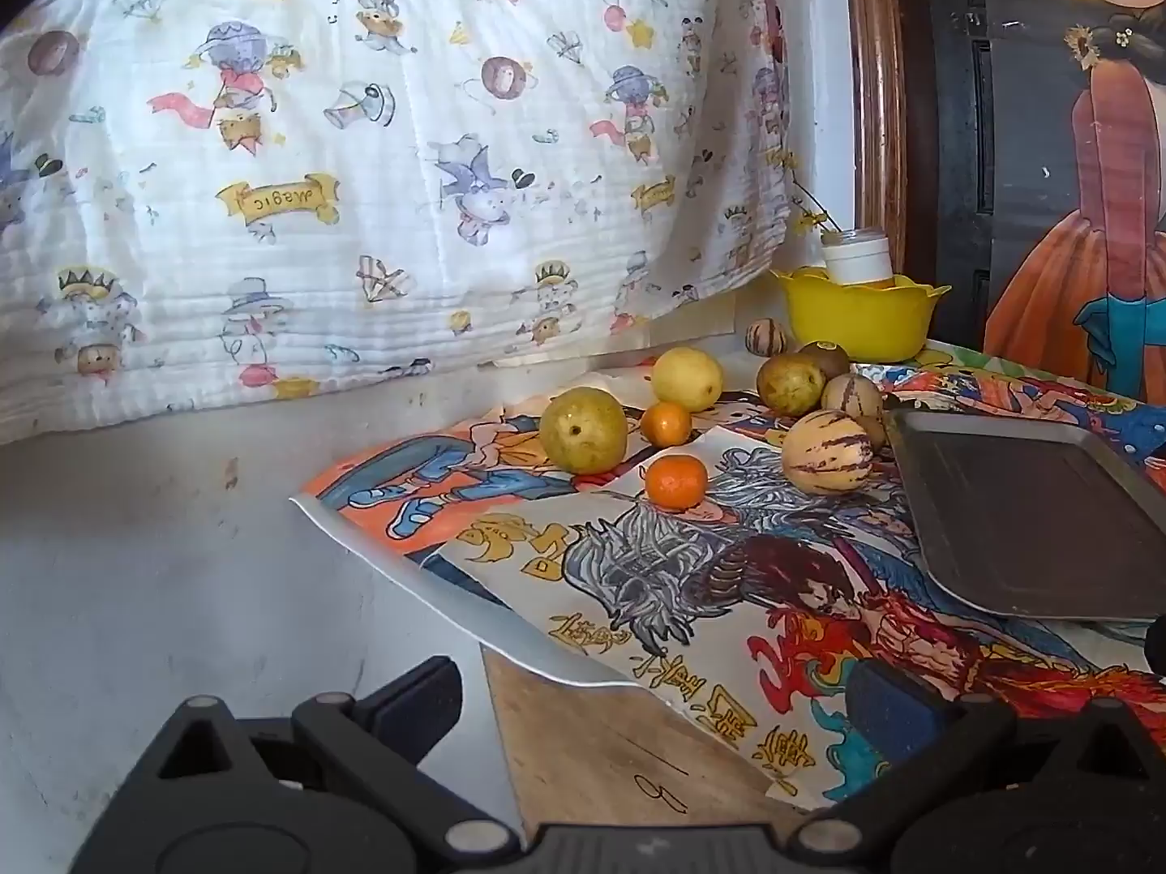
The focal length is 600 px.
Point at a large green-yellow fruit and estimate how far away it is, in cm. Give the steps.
Location: (582, 430)
Edge pixels: (539, 431), (628, 431)
Span in the image = 628 - 539 = 89 px
True span ≈ 5.3 cm
Depth = focal length * true span / span in the image = 600 * 5.3 / 89 = 35.7 cm
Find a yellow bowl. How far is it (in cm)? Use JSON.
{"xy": [860, 315], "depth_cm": 61.3}
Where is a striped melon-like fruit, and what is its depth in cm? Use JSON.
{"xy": [828, 451], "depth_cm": 32.0}
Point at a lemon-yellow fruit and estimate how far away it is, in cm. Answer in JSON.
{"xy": [688, 378], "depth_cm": 46.5}
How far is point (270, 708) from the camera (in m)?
0.357
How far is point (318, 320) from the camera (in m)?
0.296
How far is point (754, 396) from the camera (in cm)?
53.2
